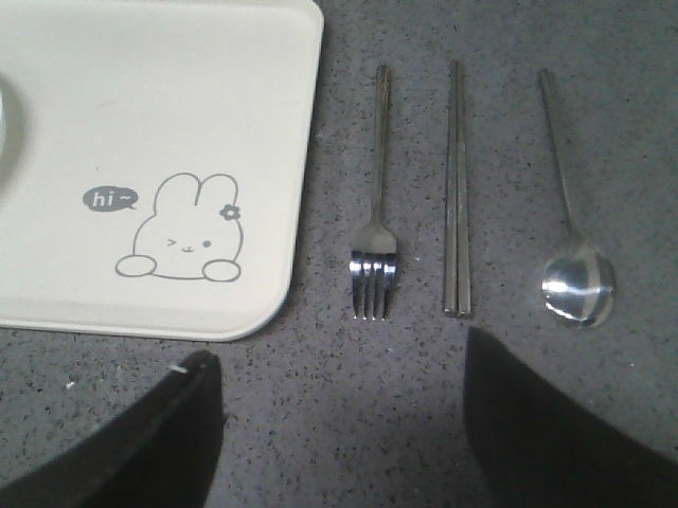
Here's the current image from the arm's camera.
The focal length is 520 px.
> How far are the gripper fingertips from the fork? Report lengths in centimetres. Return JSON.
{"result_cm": 17}
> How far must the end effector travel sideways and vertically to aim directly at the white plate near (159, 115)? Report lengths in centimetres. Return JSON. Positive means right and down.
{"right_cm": -12, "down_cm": -3}
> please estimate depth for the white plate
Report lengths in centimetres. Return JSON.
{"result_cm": 34}
